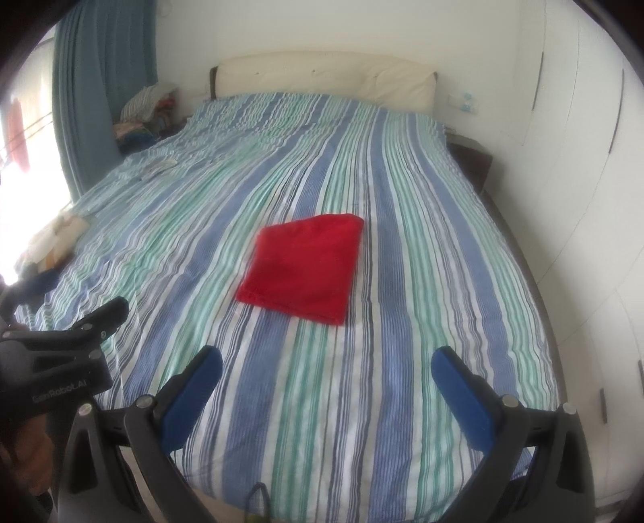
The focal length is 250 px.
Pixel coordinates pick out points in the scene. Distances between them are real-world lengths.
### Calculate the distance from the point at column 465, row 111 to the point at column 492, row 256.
about 157.7 centimeters

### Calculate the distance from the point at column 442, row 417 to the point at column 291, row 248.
about 39.2 centimeters

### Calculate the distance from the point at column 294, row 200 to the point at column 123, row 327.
about 49.7 centimeters

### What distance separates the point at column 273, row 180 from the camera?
about 70.2 centimeters

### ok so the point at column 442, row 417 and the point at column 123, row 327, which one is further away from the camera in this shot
the point at column 123, row 327

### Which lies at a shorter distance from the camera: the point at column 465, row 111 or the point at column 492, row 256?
the point at column 492, row 256

